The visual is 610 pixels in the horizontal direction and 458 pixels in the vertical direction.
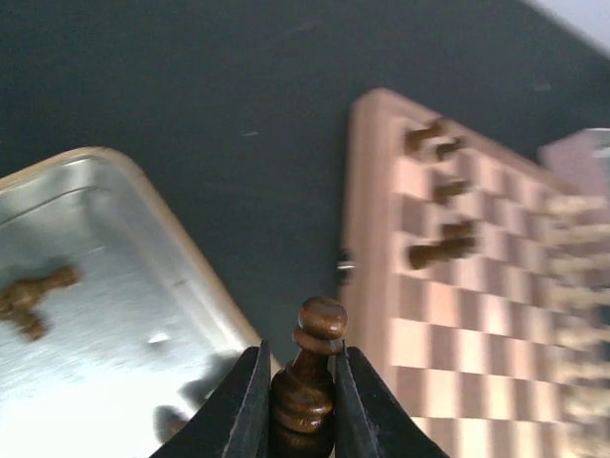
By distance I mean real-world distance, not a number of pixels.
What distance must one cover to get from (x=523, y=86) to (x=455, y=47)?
12.1cm

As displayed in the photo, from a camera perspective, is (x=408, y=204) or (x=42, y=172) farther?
(x=408, y=204)

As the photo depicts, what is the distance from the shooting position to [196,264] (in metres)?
0.174

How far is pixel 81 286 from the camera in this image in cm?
19.4

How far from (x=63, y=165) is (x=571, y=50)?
0.701 m

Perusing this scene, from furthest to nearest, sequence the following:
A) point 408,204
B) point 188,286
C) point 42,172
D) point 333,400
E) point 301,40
point 301,40 → point 408,204 → point 188,286 → point 42,172 → point 333,400

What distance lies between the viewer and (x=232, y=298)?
0.235 m

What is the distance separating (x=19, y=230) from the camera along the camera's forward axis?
0.612 ft

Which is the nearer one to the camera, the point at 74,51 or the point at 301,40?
the point at 74,51

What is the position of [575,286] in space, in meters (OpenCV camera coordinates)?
(0.264, 0.056, 0.377)

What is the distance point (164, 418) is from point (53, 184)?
13.3cm

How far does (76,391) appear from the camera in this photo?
0.183m

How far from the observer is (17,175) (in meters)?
0.151

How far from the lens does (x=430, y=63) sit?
0.392 meters

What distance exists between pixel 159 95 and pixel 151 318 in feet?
0.445

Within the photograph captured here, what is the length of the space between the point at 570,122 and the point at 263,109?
0.458m

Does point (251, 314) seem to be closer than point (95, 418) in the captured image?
No

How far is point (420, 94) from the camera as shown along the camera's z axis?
1.216 ft

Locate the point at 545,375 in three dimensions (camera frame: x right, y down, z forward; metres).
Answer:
(0.202, 0.123, 0.324)

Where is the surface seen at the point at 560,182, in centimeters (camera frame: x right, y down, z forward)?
(27.3, -5.0, 41.4)

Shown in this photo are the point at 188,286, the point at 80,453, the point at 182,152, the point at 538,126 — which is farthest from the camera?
the point at 538,126

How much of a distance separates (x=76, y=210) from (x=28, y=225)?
0.074 ft

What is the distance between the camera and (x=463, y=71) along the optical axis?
1.372 ft
